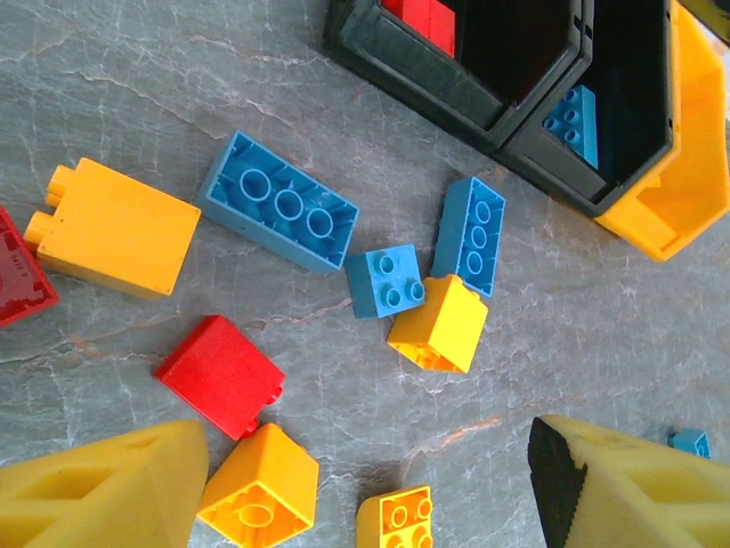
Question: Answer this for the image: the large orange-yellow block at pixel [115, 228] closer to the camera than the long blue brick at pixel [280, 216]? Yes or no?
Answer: Yes

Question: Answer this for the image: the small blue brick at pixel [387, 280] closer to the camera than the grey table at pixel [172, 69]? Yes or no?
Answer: No

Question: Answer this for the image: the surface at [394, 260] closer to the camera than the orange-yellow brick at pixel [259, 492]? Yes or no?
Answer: No

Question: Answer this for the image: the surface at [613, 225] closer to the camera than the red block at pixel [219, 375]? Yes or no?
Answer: No

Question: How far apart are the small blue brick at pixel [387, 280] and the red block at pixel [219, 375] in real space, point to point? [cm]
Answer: 8.9

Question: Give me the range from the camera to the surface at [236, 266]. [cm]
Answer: 19.3

